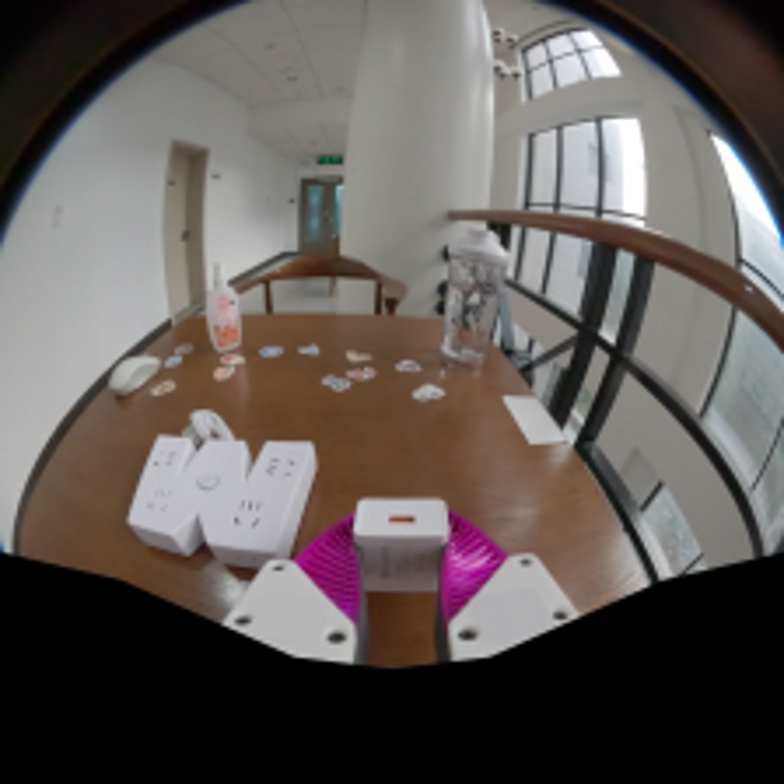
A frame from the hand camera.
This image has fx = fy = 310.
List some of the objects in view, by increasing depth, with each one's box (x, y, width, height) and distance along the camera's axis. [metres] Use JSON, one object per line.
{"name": "white power strip", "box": [224, 560, 133, 105], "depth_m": 0.069}
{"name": "white power strip", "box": [448, 553, 130, 109], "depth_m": 0.070}
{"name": "white power strip", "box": [130, 438, 185, 129], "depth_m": 0.182}
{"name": "white paper card", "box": [504, 396, 63, 48], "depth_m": 0.356}
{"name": "clear plastic water bottle", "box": [441, 228, 70, 140], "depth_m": 0.375}
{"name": "small sticker", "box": [413, 385, 31, 17], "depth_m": 0.392}
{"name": "small sticker", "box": [322, 374, 28, 18], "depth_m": 0.399}
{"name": "white spray bottle", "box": [206, 262, 36, 92], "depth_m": 0.412}
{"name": "wooden chair", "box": [234, 256, 172, 59], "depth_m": 0.871}

